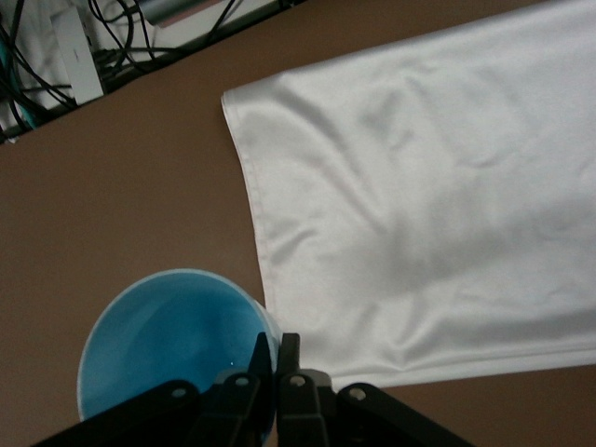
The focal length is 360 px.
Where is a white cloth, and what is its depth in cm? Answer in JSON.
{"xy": [418, 206], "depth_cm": 37.4}
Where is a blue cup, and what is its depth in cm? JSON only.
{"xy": [169, 340], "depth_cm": 17.8}
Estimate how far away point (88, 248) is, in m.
0.443
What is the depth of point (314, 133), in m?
0.388
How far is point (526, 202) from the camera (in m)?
0.358
